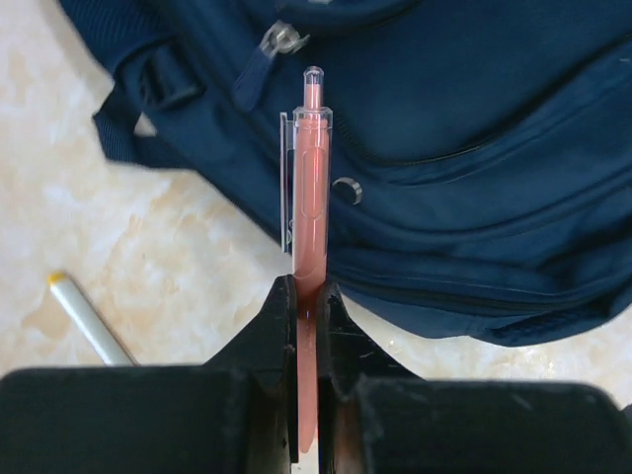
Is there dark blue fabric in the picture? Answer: Yes, there is
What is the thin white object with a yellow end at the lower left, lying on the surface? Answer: A pen or marker
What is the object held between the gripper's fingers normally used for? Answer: Writing
Checking: how far is the salmon plastic pen at x=311, y=173 from my camera right now? Measure in mm. Answer: 130
